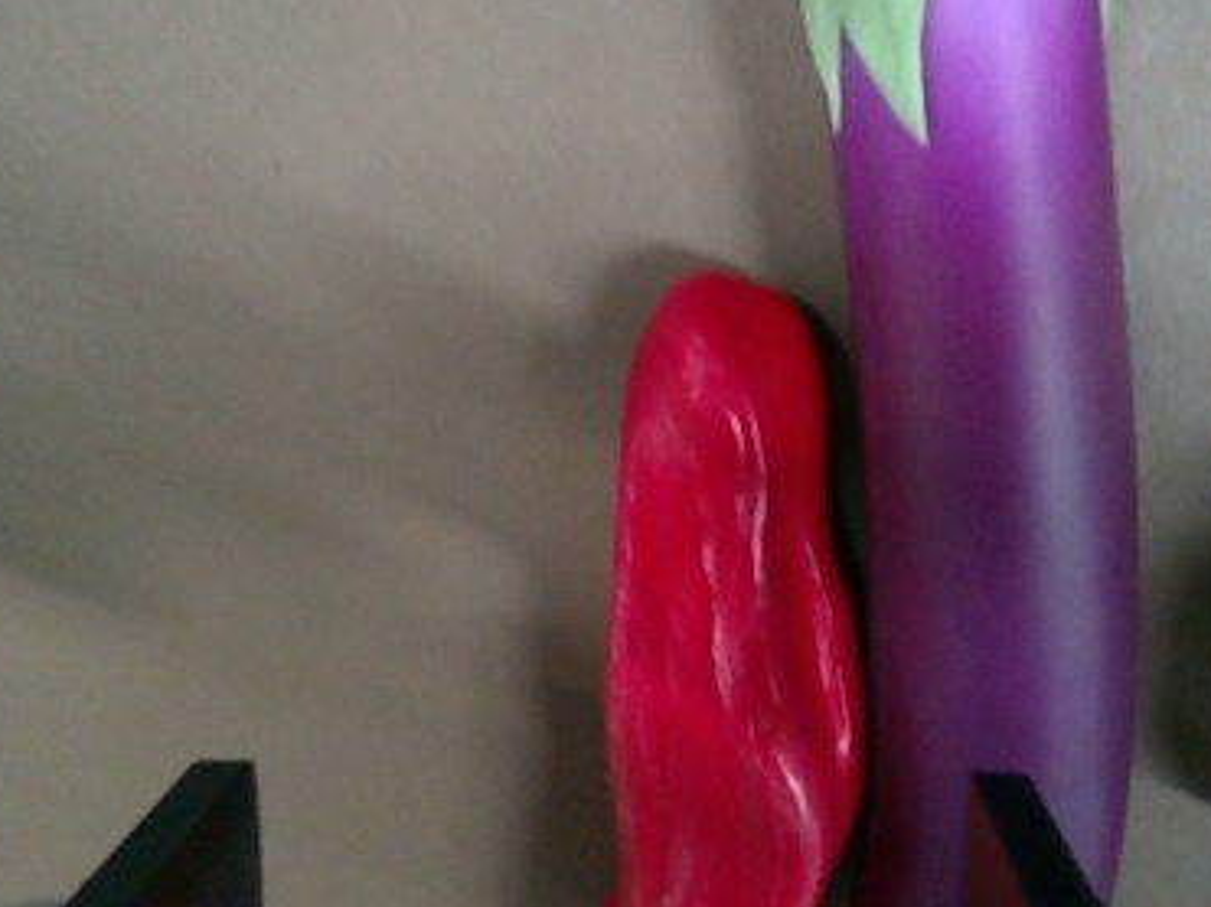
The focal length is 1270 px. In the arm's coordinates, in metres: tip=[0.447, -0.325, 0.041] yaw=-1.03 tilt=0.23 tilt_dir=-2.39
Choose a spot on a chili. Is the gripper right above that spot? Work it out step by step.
Chili: at (723, 722)
Going straight down, the gripper lands at: (614, 768)
Offset right in the picture ≈ 0.015 m
Offset up in the picture ≈ 0.008 m
Picture right, in the arm's axes = (cos(yaw), sin(yaw)) = (cos(-1.03), sin(-1.03)) = (0.515, -0.857)
Picture up, in the arm's axes = (-sin(yaw), cos(yaw)) = (0.857, 0.515)
Move = offset right × picture right + offset up × picture up = 0.015 × (0.515, -0.857) + 0.008 × (0.857, 0.515) = (0.015, -0.009) m
New position = tip + move = (0.447, -0.325) + (0.015, -0.009) = (0.462, -0.334) m
Distance to move = √(0.015² + (-0.009)²) = 0.017 m
Lined up (within 0.02 m)? 0.017 < 0.02, so yes
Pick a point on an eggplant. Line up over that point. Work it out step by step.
Eggplant: at (990, 494)
Going straight down, the gripper lands at: (614, 768)
Offset right in the picture ≈ 0.050 m
Offset up in the picture ≈ 0.043 m
Picture right, in the arm's axes = (cos(yaw), sin(yaw)) = (cos(-1.03), sin(-1.03)) = (0.515, -0.857)
Picture up, in the arm's axes = (-sin(yaw), cos(yaw)) = (0.857, 0.515)
Move = offset right × picture right + offset up × picture up = 0.050 × (0.515, -0.857) + 0.043 × (0.857, 0.515) = (0.063, -0.021) m
New position = tip + move = (0.447, -0.325) + (0.063, -0.021) = (0.510, -0.346) m
Distance to move = √(0.063² + (-0.021)²) = 0.066 m
Already lined up (within 0.02 m)? 0.066 ≥ 0.02, so no
